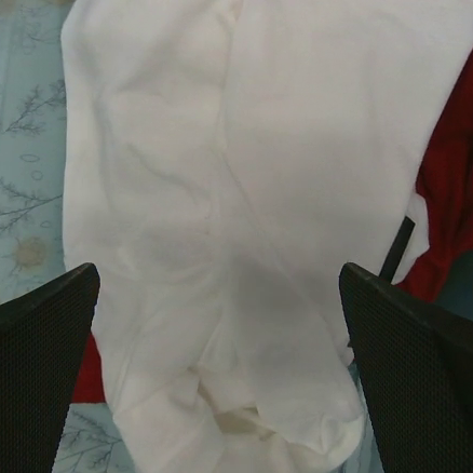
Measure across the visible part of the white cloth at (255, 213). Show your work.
Actual size ≈ 17.3 cm
Opposite edges: (64, 213), (404, 213)
Size in pixels = 404 - 64 = 340 px
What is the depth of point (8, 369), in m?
0.09
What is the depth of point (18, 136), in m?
0.26
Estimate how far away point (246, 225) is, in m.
0.20
